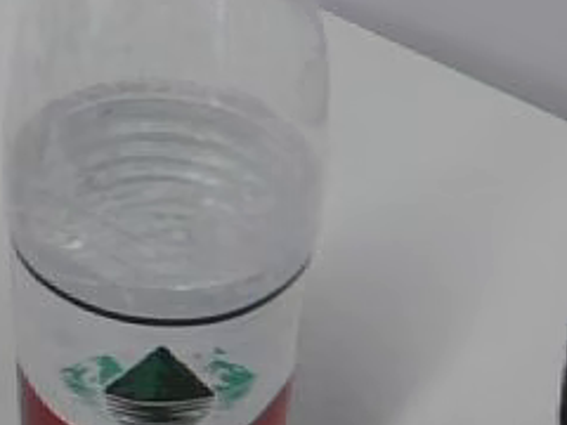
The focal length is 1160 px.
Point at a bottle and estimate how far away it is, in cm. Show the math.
Location: (168, 81)
Opposite edges: (8, 165), (319, 189)
Size in the image = sqrt((319 - 8)^2 + (189 - 165)^2) = 312 px
Physical size ≈ 5.8 cm
Distance = focal length * physical size / size in the image = 1160 * 5.8 / 312 = 21.6 cm
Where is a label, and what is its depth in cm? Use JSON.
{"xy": [154, 419], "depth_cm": 22.6}
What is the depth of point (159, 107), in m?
0.20
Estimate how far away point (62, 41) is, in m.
0.20
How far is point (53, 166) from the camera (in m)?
0.20
